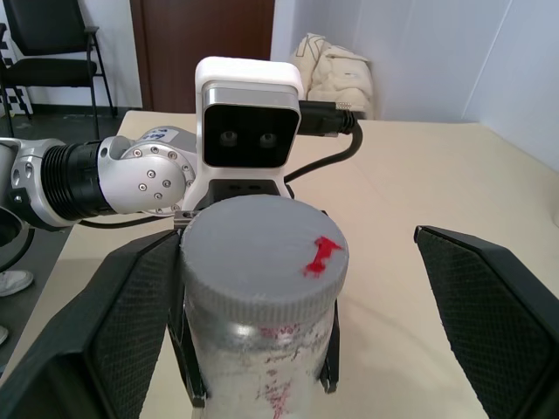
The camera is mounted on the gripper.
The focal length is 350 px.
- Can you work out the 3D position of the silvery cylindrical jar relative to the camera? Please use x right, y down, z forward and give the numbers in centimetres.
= (-0.2, 1.3, 8.8)
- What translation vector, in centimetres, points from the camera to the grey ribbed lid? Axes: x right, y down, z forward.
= (-0.7, 1.1, 9.1)
